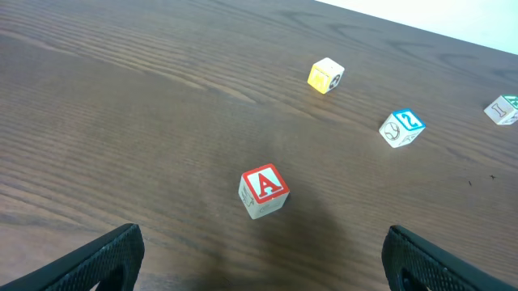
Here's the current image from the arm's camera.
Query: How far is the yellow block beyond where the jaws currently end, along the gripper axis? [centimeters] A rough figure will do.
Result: Looks like 27 cm.
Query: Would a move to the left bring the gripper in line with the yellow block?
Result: No.
